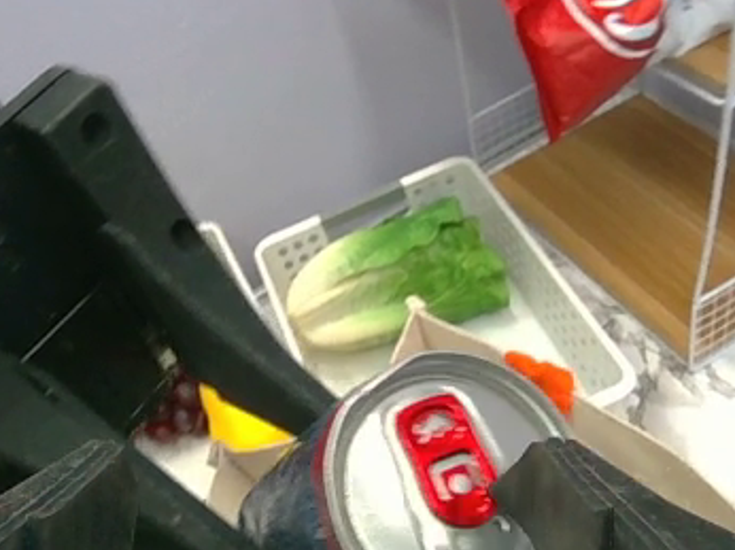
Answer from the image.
Let me know the depth of the point at 602,39. (in m) Reply in plain English.
0.46 m.
Let me know the depth of the point at 311,98. (in m) Reply in plain English.
0.79 m.
Let me know the depth of the point at 589,457. (in m) Reply in plain English.
0.13 m.
Let me know the depth of the point at 262,459. (in m) Reply in plain English.
0.38 m.
Let me know the depth of the point at 421,519. (in m) Reply in plain English.
0.14 m.
Let me know the depth of the point at 432,430. (in m) Reply in plain English.
0.15 m.
